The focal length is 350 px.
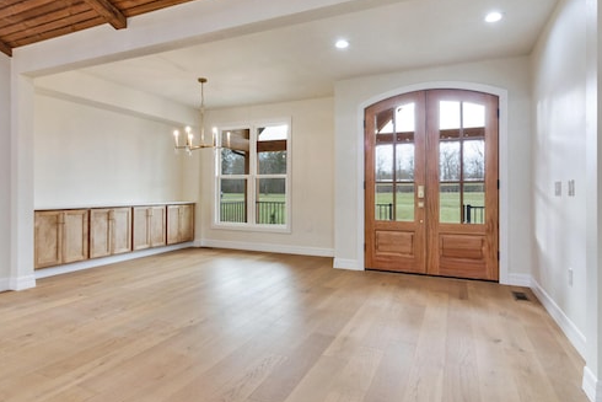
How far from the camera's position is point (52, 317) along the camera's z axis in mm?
3018

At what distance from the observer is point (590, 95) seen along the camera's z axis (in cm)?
197

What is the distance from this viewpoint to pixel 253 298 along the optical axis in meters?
3.67

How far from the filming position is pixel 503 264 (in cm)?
436

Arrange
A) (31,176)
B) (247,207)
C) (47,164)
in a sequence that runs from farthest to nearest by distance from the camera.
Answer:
(247,207)
(47,164)
(31,176)

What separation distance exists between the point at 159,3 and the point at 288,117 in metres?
3.48

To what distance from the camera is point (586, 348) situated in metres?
2.19

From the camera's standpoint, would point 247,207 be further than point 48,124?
Yes

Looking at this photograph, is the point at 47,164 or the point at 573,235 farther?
the point at 47,164

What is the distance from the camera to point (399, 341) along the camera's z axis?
265 centimetres

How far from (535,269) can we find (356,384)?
10.1 ft

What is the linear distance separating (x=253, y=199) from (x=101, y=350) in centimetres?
449

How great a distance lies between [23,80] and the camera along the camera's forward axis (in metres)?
3.91

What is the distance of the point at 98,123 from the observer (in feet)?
18.1

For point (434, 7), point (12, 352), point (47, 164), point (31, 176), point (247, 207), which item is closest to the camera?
point (12, 352)

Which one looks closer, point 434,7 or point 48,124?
point 434,7

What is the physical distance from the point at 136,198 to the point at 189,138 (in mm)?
1821

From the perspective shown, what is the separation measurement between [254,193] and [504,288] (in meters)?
4.29

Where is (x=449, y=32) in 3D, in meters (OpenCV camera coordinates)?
(1.50, -1.71, 3.59)

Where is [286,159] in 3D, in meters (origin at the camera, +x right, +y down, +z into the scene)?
(-0.27, -0.77, 6.41)

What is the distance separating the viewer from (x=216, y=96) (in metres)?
5.97

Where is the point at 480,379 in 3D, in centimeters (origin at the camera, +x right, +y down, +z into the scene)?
(106, 105, 212)

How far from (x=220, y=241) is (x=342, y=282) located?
3322mm
